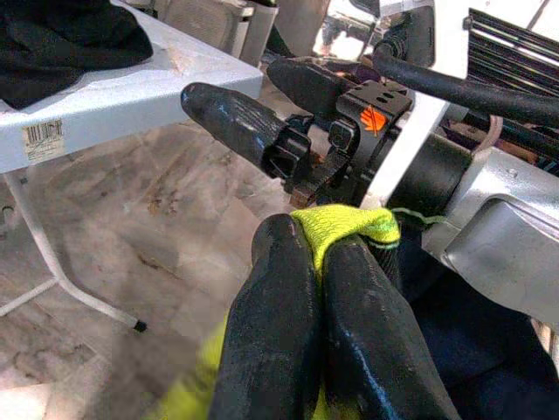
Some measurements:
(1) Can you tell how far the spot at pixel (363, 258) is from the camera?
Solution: 7.2 centimetres
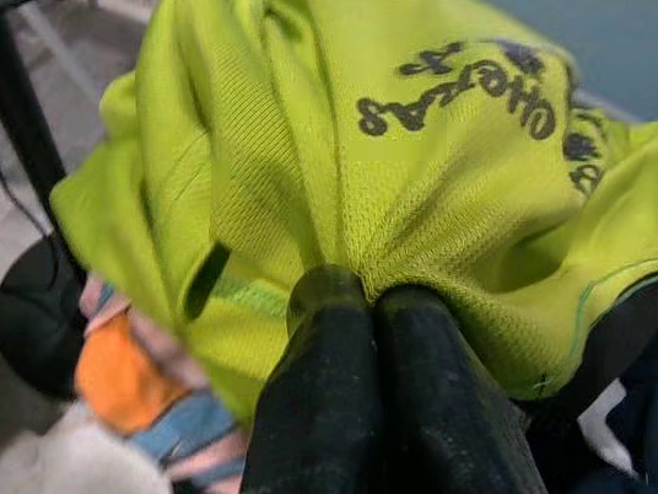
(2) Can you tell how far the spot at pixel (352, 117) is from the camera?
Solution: 11.6 centimetres
